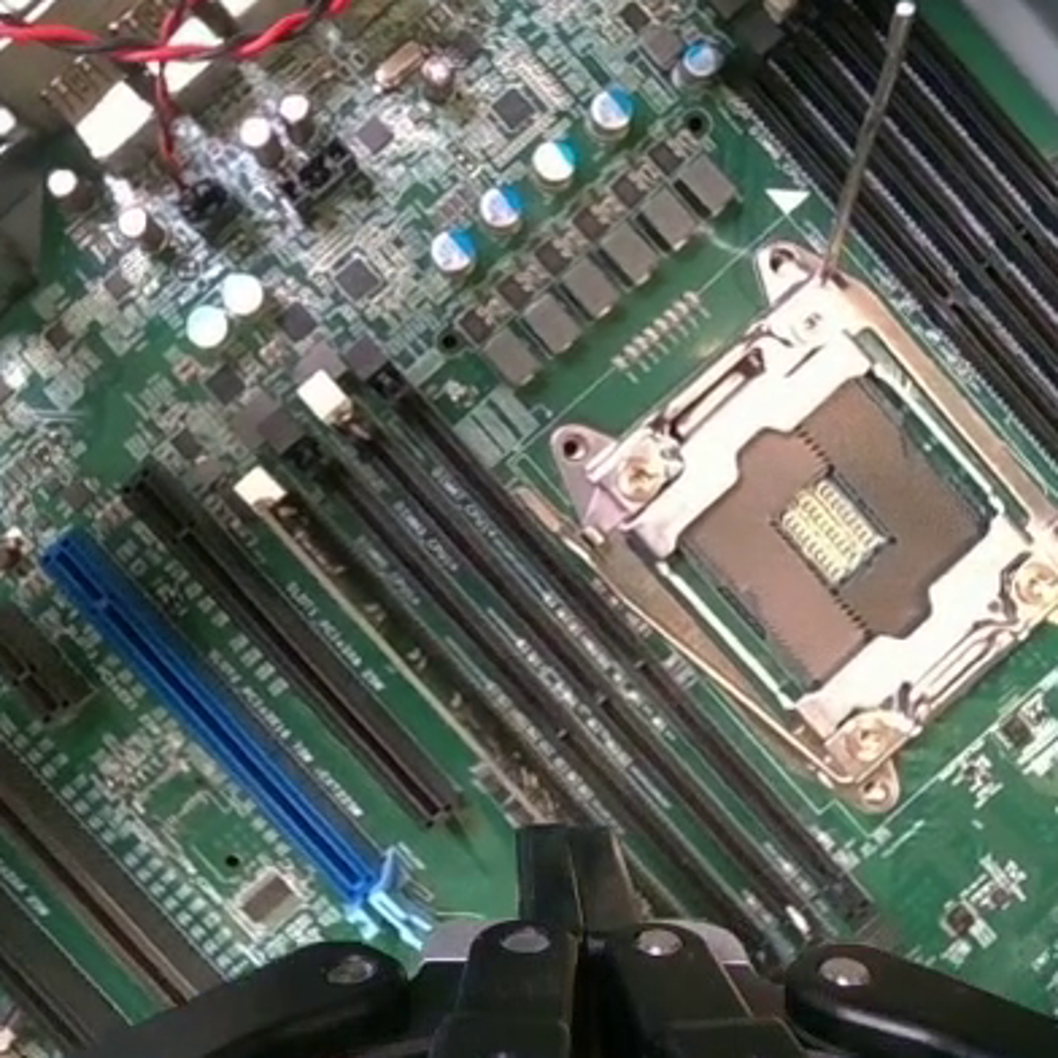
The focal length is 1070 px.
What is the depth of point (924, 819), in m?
0.22
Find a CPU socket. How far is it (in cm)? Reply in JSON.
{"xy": [854, 546], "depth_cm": 21.7}
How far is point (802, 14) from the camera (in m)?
0.20
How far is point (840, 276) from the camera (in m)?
0.21
